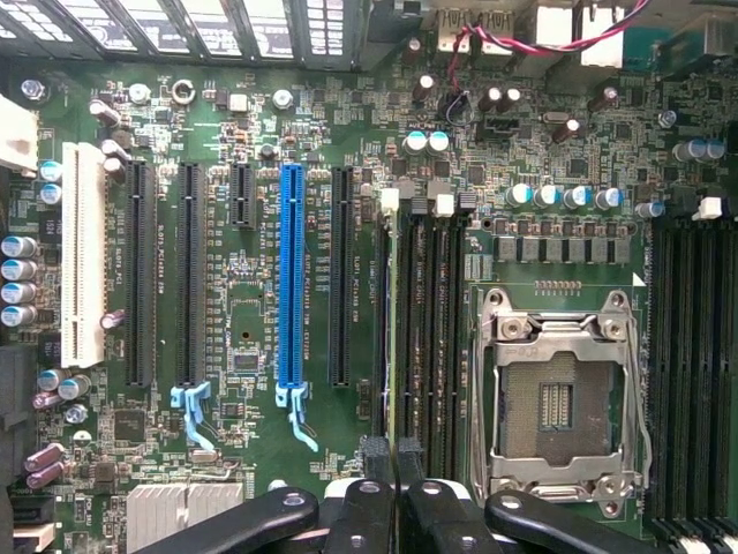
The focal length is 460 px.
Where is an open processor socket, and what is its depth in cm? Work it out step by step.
Position in the image: (558, 399)
Opposite edges: (472, 401), (642, 404)
Span in pixels = √((642 - 472)² + (404 - 401)²) = 170 px
Real span ≈ 7.9 cm
Distance from the camera = focal length · real span / span in pixels = 460 · 7.9 / 170 = 21.4 cm
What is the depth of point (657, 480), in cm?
20.5
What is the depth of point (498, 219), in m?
0.20
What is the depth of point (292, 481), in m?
0.20
